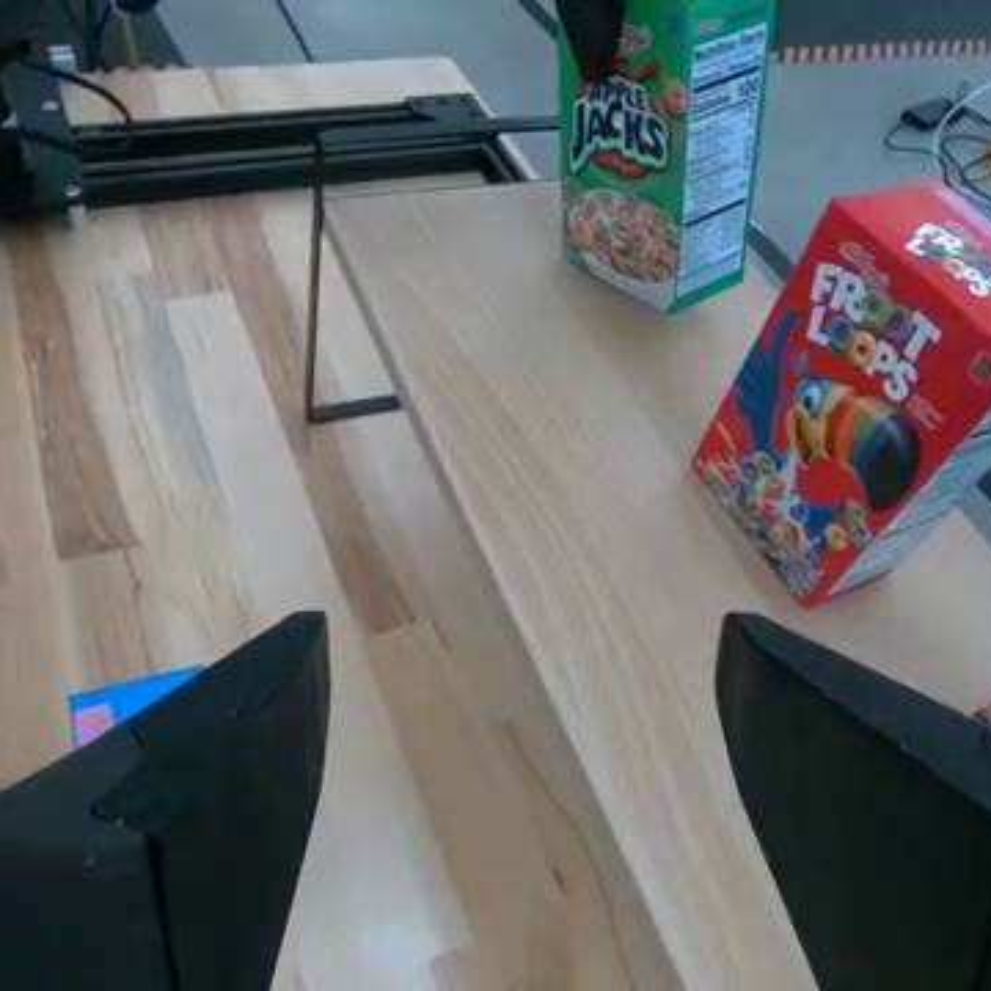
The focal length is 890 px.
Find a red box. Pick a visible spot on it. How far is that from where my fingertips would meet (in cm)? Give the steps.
Where the fingertips would meet: pixel (531, 653), depth ≈ 10.9 cm
Red box: pixel (934, 334), depth ≈ 23.4 cm
Forward = object depth − fingertip depth = 23.4 − 10.9 = 12.5 cm
Right of the fingertips ≈ 11.9 cm
Down from the fingertips ≈ -6.3 cm
Total distance = √(forward² + right² + down²) = √(12.5² + 11.9² + (-6.3)²) = 18.4 cm
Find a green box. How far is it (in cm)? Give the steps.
Position in the image: (659, 122)
Edge pixels: (565, 155), (755, 155)
Apparent span = 755 − 565 = 190 px
True span ≈ 7.6 cm
Distance from the camera = focal length × true span ÷ apparent span = 890 × 7.6 ÷ 190 = 35.6 cm
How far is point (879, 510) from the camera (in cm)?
26.7
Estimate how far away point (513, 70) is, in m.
2.61
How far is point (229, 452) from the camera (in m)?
0.50
